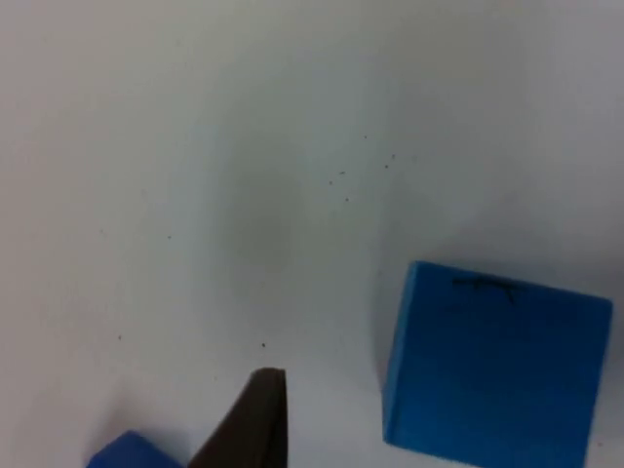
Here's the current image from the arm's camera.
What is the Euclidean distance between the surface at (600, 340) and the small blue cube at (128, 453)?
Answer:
~15.0 centimeters
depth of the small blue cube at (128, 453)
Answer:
~20.1 centimeters
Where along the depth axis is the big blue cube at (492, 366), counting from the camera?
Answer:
~15.2 centimeters
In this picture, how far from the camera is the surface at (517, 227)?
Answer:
~20.3 centimeters
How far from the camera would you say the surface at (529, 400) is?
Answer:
~15.0 centimeters
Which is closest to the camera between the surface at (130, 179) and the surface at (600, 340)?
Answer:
the surface at (600, 340)
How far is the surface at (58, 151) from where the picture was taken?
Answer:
~22.4 centimeters
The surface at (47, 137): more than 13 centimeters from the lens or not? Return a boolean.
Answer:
true
